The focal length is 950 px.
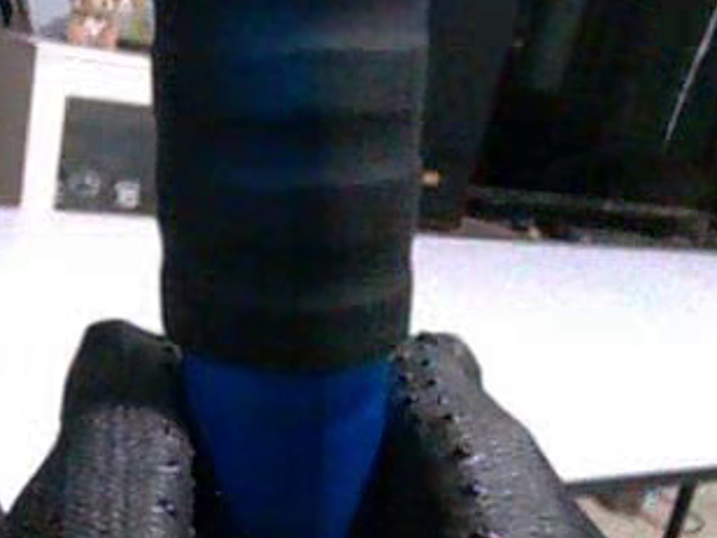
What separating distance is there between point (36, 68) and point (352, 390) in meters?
1.39

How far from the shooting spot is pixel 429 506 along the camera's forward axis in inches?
2.95

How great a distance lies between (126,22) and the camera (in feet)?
5.38

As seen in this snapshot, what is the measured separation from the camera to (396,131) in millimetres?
73

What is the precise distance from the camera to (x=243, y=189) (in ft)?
0.22

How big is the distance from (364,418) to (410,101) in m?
0.03

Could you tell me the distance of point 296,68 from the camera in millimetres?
66

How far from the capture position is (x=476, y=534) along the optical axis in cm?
6.9

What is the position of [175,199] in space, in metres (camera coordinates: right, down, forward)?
(-0.014, -0.005, 0.071)

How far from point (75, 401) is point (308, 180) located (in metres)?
0.03

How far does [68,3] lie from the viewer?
1.66 metres

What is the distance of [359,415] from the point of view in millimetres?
75

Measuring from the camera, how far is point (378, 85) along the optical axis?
0.07 metres

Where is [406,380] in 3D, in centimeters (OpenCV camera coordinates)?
(0.4, 1.0, 8.4)

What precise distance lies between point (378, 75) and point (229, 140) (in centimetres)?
1.2

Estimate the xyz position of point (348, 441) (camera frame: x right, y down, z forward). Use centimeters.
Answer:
(-0.1, 1.4, 7.5)
